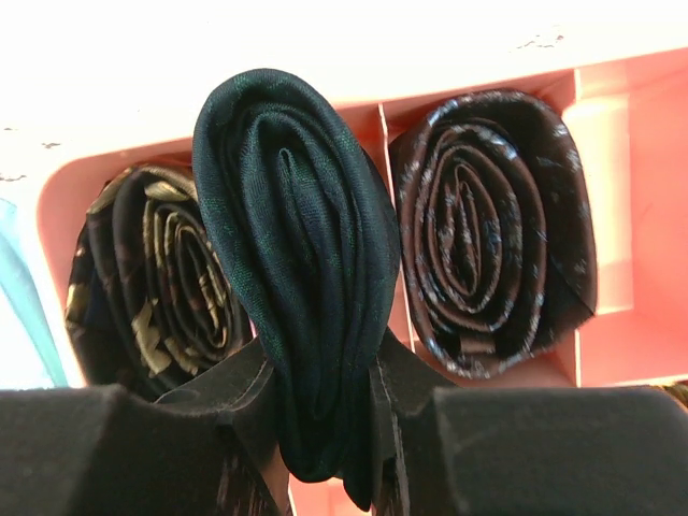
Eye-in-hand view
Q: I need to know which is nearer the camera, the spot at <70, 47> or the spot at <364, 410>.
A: The spot at <364, 410>
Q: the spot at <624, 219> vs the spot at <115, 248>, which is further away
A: The spot at <624, 219>
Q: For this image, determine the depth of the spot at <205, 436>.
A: 4.8 centimeters
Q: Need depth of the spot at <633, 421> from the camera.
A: 3.2 centimeters
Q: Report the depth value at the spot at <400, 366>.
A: 9.1 centimeters
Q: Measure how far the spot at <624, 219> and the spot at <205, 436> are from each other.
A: 22.4 centimeters
